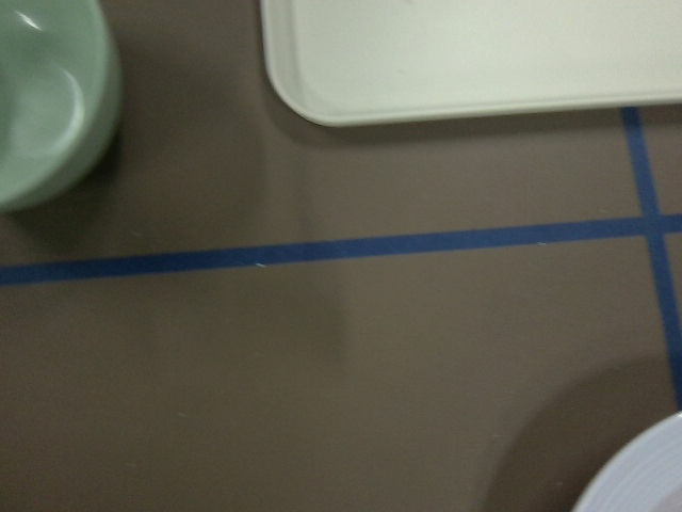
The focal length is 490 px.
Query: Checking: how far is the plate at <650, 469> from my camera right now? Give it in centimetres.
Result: 21.5
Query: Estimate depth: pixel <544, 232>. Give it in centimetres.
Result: 25.8
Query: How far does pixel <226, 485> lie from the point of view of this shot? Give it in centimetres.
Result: 24.5
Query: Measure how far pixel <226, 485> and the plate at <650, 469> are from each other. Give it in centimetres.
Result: 19.5
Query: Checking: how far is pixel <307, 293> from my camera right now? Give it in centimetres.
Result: 25.6
